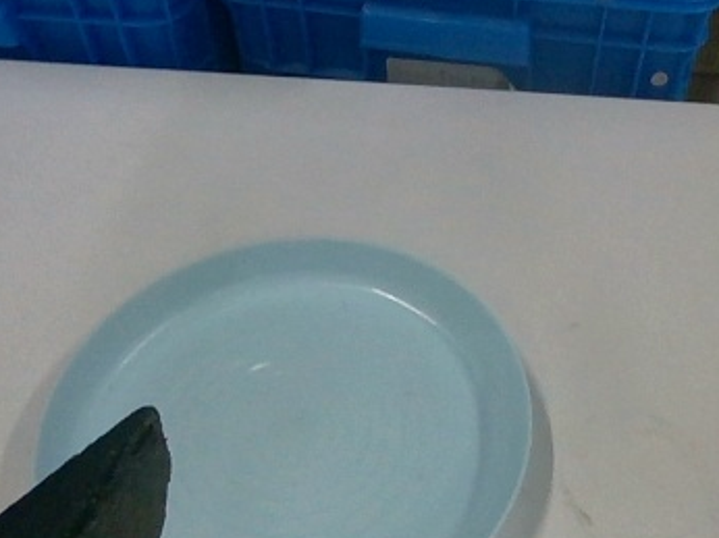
<question>Along the gripper's pointing direction, how far is the fingertip plane from the blue tray at <287, 433>? Measure in millimeters. No need to be exact. Don't use digits.</question>
<answer>one hundred seventy-four millimetres</answer>
<question>how far is the blue tray at <287, 433> off the gripper centerline, left or right? Measure in millimeters. No need to be exact. Don't use digits.</question>
<answer>left: seventy millimetres</answer>
